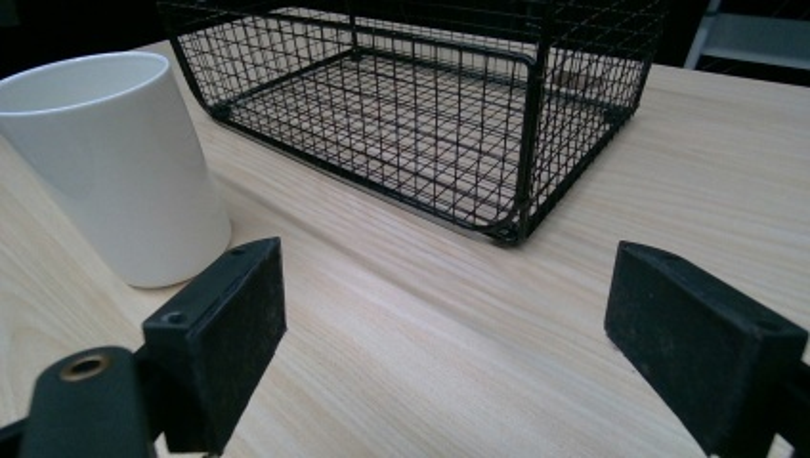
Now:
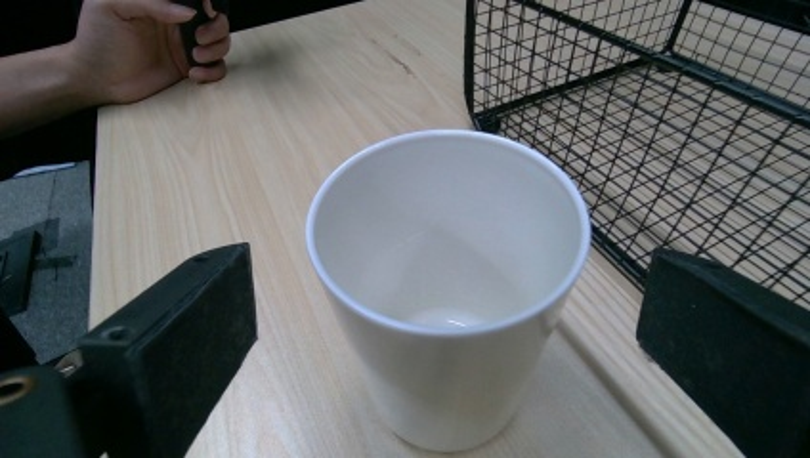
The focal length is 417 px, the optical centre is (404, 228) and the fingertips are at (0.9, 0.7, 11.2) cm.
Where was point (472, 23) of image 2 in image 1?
[175, 34]
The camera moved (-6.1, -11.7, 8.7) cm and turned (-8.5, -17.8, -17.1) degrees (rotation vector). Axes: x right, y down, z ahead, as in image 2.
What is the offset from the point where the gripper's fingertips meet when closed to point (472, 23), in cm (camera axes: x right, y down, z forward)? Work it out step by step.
Match in image 1: (175, 34)
Lens distortion: small
Corrected for the turn = (175, 34) rotated by (8.5, 17.8, 17.1) degrees = (382, -65)
Parallax in x = 382 - 472 = -90 px
Pixels from centre = 382 - 404 = -22 px
Depth = (focal length * move right - pixels from centre * move ahead) / parallax = (417 * (-6.1) - (-22) * 8.7) / (-90) = (-2543.7 - (-191.4)) / (-90) = -2352.3 / (-90) = 26.1 cm
Right of the camera = (x - centre x) * depth / focal length = (472 - 404) * 26.1 / 417 = 4.3 cm
Down from the camera = (y - centre y) * depth / focal length = (23 - 228) * 26.1 / 417 = -12.8 cm
Offset = (right, down, depth) - fingertips = (4.3, -12.8, 26.1) - (0.9, 0.7, 11.2) = (3.4, -13.5, 14.9) cm
Is that point where the fingertips would close? no
